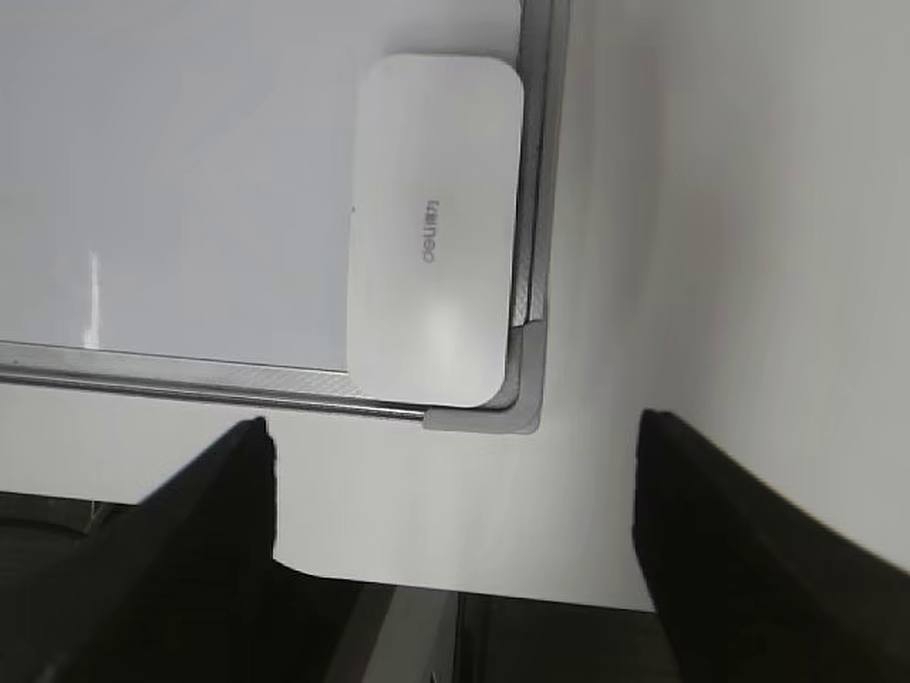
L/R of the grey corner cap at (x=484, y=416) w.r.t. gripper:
Right.
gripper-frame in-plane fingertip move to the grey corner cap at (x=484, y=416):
16 mm right, 87 mm down.
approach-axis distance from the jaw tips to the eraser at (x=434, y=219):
172 mm.
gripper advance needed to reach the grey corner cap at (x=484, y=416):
149 mm.
